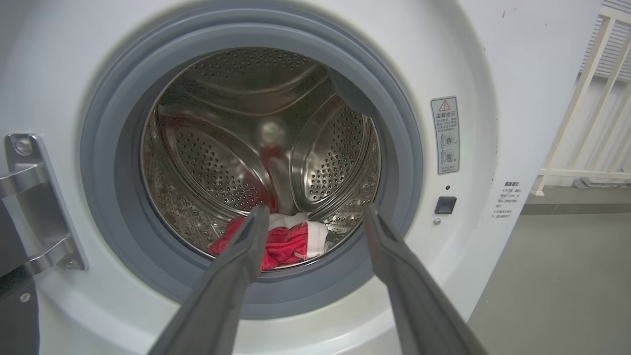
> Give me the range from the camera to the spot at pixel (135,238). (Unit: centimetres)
approximately 24.3 centimetres
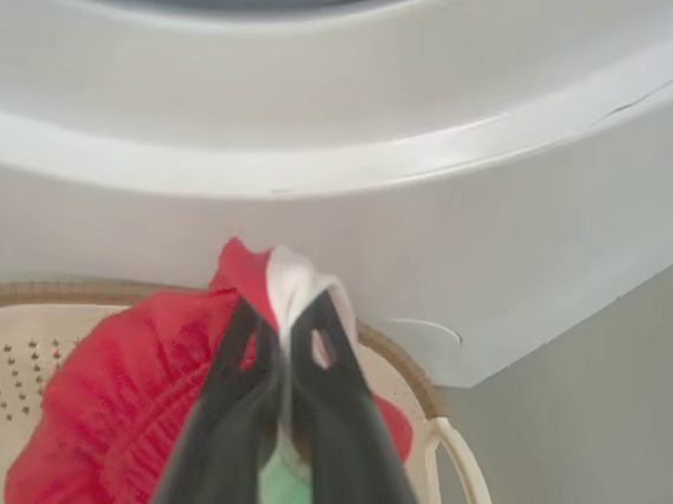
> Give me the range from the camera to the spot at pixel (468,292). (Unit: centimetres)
approximately 35.8 centimetres
